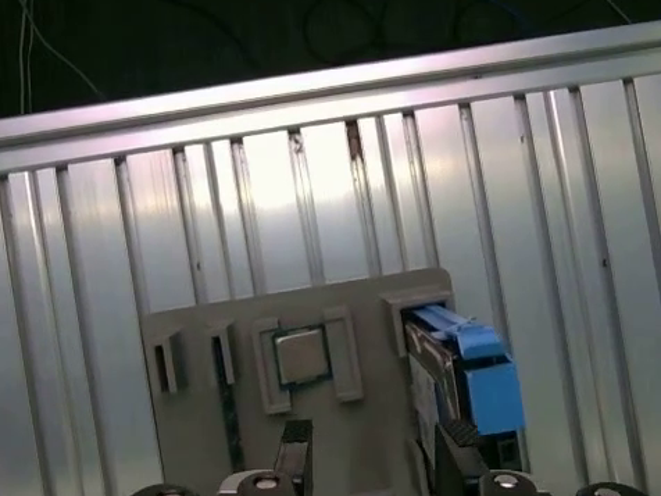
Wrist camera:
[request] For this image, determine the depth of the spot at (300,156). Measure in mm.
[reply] 384 millimetres
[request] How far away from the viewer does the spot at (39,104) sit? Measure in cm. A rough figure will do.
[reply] 122 centimetres
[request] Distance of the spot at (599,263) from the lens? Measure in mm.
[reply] 385 millimetres
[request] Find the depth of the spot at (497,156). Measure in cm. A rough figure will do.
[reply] 38 centimetres
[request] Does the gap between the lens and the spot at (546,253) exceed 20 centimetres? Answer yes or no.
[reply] Yes
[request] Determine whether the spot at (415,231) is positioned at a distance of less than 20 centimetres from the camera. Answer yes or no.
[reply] No
